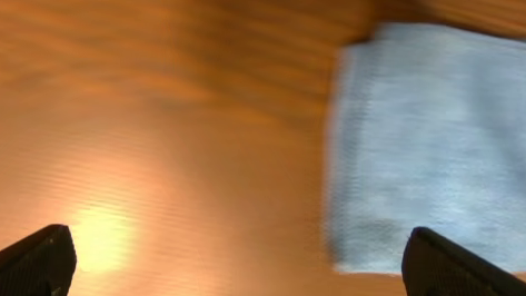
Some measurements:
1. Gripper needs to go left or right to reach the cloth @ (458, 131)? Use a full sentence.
The lateral correction needed for the cloth @ (458, 131) is to the right.
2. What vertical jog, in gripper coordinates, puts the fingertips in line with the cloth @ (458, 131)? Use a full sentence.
The up/down move of the end effector in its own frame that lines it up with the cloth @ (458, 131) is 40mm down.
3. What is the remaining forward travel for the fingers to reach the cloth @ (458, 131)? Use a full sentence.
The forward offset of the cloth @ (458, 131) from the gripper's fingertips along the approach axis is 135mm.
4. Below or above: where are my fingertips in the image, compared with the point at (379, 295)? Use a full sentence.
In the image, the fingertips are above the point at (379, 295).
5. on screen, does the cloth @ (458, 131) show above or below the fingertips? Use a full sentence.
The cloth @ (458, 131) appears above the fingertips in the image.
